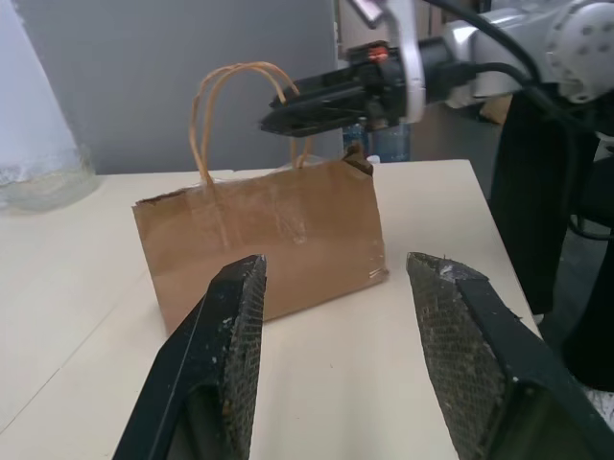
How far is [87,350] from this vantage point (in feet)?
1.111

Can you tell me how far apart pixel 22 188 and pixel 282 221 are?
1.788ft

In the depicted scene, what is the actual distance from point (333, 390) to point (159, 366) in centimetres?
23.0

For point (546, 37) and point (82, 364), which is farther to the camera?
point (82, 364)

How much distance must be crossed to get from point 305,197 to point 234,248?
0.071m

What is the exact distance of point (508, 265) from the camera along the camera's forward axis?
362 mm

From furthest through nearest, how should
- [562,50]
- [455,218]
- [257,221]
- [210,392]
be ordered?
[455,218]
[257,221]
[562,50]
[210,392]

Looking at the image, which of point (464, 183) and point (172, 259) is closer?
point (172, 259)

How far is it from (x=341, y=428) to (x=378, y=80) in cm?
23.1

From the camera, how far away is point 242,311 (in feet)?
0.236

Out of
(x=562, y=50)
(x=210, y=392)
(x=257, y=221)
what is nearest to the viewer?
(x=210, y=392)

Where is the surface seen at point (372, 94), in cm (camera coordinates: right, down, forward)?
(4.5, -9.4, 25.7)

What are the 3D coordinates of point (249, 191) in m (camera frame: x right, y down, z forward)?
(-0.045, -0.033, 0.301)

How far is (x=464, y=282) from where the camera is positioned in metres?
0.075

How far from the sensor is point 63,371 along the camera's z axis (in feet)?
1.053

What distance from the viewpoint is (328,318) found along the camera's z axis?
0.330m

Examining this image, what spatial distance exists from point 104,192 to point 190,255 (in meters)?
0.461

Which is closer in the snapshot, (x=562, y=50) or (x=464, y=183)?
(x=562, y=50)

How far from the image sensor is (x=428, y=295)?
8.6cm

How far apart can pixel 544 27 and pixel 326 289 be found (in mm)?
248

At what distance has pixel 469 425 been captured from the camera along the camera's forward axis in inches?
2.66

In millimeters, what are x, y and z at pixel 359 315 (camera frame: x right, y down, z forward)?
(45, 72, 329)

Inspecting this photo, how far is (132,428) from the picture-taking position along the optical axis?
0.055 metres
